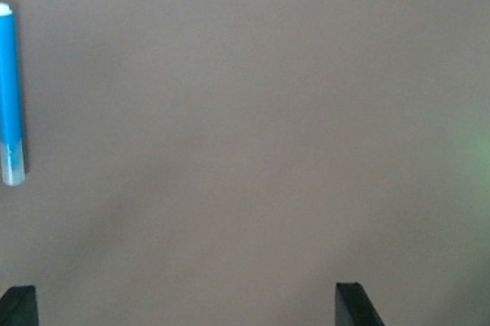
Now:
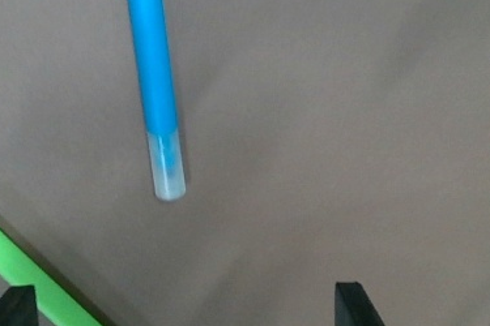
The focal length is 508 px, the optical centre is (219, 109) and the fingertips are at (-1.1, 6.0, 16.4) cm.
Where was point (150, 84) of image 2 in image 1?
[4, 112]
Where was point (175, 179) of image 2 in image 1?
[17, 172]
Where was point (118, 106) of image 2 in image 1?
out of view
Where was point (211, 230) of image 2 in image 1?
[41, 205]
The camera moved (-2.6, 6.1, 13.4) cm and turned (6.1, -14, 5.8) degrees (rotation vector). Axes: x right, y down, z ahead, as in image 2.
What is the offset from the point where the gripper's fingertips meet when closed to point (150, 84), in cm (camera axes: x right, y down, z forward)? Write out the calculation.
In image 1: (4, 112)
Lens distortion: small
Corrected for the turn = (4, 112) rotated by (-6.1, 14, -5.8) degrees = (142, 179)
Disparity in y = 179 − 84 = 95 px
Pixels from centre = 179 − 109 = 70 px
Depth = (focal length × move down − pixels from centre × move ahead) / disparity = (508 × 6.1 − 70 × 13.4) / 95 = (3098.8 − 938) / 95 = 2160.8 / 95 = 22.7 cm
Right of the camera = (x − centre x) × depth / focal length = (150 − 219) × 22.7 / 508 = -3.1 cm
Down from the camera = (y − centre y) × depth / focal length = (84 − 109) × 22.7 / 508 = -1.1 cm
From the fingertips = (right, down, depth) − fingertips = (-3.1, -1.1, 22.7) − (-1.1, 6.0, 16.4) = (-2.0, -7.1, 6.3) cm
Between the fingers? no
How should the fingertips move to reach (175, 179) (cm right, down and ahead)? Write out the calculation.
In image 1: (17, 172)
Lens distortion: small
Corrected for the turn = (17, 172) rotated by (-6.1, 14, -5.8) degrees = (157, 236)
Disparity in y = 236 − 179 = 57 px
Pixels from centre = 236 − 109 = 127 px
Depth = (focal length × move down − pixels from centre × move ahead) / disparity = (508 × 6.1 − 127 × 13.4) / 57 = (3098.8 − 1701.8) / 57 = 1397 / 57 = 24.5 cm
Right of the camera = (x − centre x) × depth / focal length = (175 − 219) × 24.5 / 508 = -2.1 cm
Down from the camera = (y − centre y) × depth / focal length = (179 − 109) × 24.5 / 508 = 3.4 cm
From the fingertips = (right, down, depth) − fingertips = (-2.1, 3.4, 24.5) − (-1.1, 6.0, 16.4) = (-1.0, -2.6, 8.1) cm
Between the fingers? no
